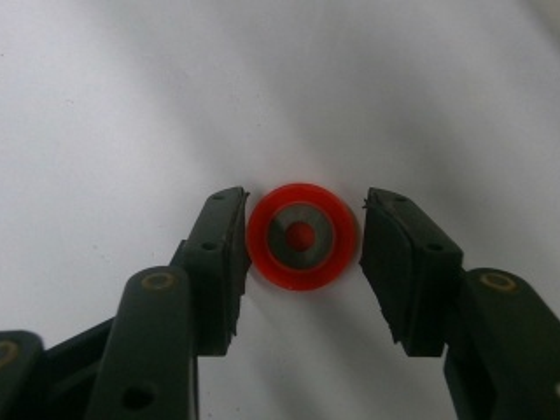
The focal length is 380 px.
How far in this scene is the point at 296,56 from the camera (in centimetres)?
11.4

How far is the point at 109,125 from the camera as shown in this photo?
11.4 cm

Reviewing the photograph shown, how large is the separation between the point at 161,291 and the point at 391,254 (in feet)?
0.151

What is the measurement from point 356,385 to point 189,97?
0.098m

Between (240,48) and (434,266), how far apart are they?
0.085 meters

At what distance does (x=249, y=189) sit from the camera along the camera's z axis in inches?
4.42

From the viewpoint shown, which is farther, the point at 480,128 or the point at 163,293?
the point at 480,128

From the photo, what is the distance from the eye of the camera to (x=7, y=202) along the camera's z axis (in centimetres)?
11.3

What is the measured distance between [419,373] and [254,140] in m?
0.082

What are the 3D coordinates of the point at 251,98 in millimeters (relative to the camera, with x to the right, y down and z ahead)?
(-9, -33, 114)

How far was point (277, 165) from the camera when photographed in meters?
0.113

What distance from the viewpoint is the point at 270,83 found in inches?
4.49

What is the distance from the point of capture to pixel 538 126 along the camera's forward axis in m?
0.113

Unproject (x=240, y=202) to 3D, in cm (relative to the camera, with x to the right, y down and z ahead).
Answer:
(-1.1, -0.2, 10.2)

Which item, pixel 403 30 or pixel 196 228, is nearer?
pixel 196 228

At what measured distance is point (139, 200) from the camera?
11.2cm
